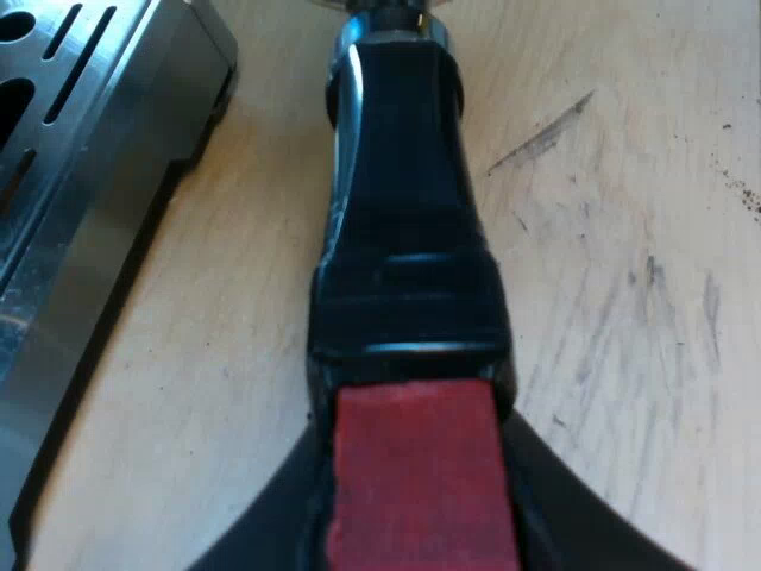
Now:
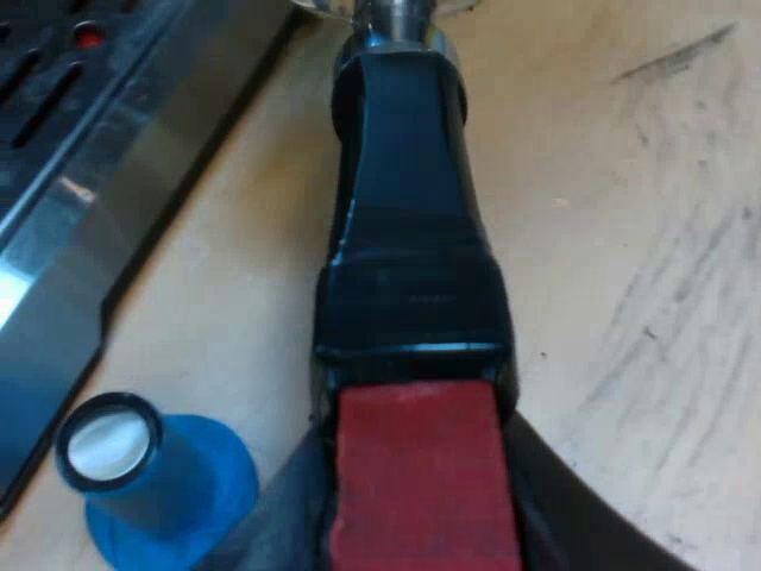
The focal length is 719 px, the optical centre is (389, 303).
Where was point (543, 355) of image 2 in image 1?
hidden
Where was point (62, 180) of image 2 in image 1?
out of view
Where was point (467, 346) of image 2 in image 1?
moved
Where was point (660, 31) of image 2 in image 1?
[522, 114]
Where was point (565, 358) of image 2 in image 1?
hidden
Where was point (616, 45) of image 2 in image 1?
[483, 137]
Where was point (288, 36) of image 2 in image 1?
[173, 195]
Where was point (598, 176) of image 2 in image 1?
hidden
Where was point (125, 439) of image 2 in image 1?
out of view
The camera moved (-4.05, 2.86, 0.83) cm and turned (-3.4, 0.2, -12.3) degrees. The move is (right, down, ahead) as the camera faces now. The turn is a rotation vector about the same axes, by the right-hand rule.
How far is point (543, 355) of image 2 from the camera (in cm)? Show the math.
Same point in image 1: hidden, so can't triangulate
Depth by eye: about 25.2 cm
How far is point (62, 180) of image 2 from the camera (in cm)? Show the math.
Same point in image 1: out of view, so can't triangulate
Depth by eye: about 21.6 cm
